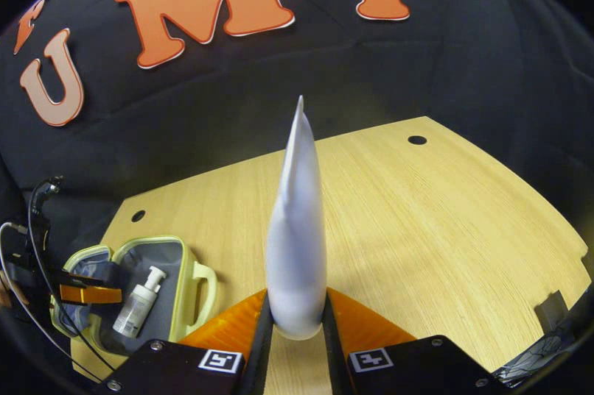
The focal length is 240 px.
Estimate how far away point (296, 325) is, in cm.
11.0
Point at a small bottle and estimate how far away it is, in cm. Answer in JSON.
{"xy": [141, 299], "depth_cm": 29.8}
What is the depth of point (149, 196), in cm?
66.6
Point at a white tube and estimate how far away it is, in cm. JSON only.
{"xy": [295, 249], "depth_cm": 9.7}
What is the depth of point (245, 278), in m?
0.37
